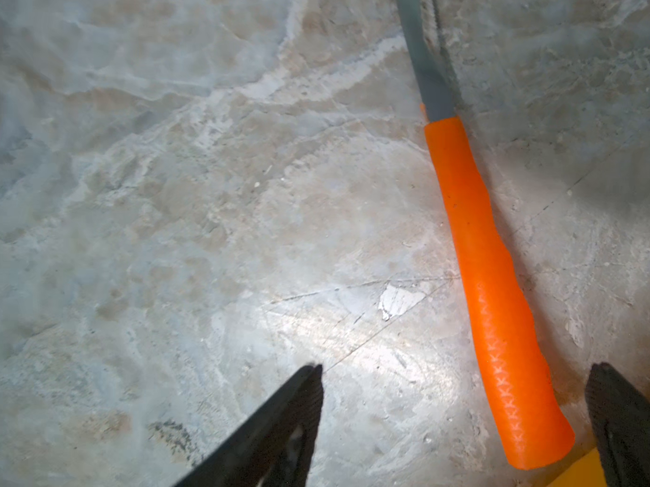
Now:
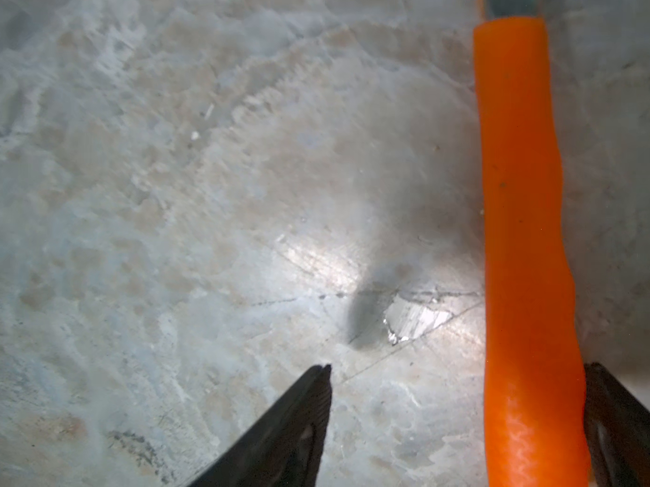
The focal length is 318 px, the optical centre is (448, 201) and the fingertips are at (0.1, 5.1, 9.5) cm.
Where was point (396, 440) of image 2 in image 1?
[388, 398]
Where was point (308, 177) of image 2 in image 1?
[332, 208]
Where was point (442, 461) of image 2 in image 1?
[422, 412]
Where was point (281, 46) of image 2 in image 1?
[319, 131]
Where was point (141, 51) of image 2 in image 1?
[227, 134]
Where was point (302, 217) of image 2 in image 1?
[326, 234]
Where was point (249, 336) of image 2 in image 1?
[281, 325]
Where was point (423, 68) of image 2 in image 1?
[404, 142]
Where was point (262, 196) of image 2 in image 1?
[300, 222]
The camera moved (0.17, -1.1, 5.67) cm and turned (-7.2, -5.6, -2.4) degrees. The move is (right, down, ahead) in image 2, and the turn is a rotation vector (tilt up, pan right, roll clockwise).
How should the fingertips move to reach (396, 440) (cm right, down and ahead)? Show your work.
Match in image 1: (388, 398)
Lens distortion: small
With the camera's turn undone = (388, 398) rotated by (7.2, 5.6, 2.4) degrees = (416, 342)
Shift in y = 342 - 440 = -98 px
Pixels from centre = 342 - 201 = 141 px
Depth = (focal length * move down - pixels from centre * move ahead) / shift = (318 * (-1.1) - 141 * 5.67) / (-98) = (-349.8 - 799.47) / (-98) = -1149.27 / (-98) = 11.7 cm
Right of the camera ~ -1.9 cm
Down from the camera ~ 8.2 cm
Offset = (right, down, depth) - fingertips = (-1.9, 8.2, 11.7) - (0.1, 5.1, 9.5) = (-2.0, 3.1, 2.2) cm
If I closed now, would that point be between the fingertips? no
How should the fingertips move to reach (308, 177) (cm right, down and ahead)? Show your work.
Match in image 1: (332, 208)
Lens distortion: small
With the camera's turn undone = (332, 208) rotated by (7.2, 5.6, 2.4) degrees = (366, 164)
Shift in x = 366 - 308 = 58 px
Pixels from centre = 366 - 448 = -82 px
Depth = (focal length * move right - pixels from centre * move ahead) / shift = (318 * 0.17 - (-82) * 5.67) / 58 = (54.06 - (-464.94)) / 58 = 519 / 58 = 8.9 cm
Right of the camera = (x - centre x) * depth / focal length = (308 - 448) * 8.9 / 318 = -3.9 cm
Down from the camera = (y - centre y) * depth / focal length = (177 - 201) * 8.9 / 318 = -0.7 cm
Offset = (right, down, depth) - fingertips = (-3.9, -0.7, 8.9) - (0.1, 5.1, 9.5) = (-4.0, -5.8, -0.6) cm
If I closed now, would that point be between the fingertips? no
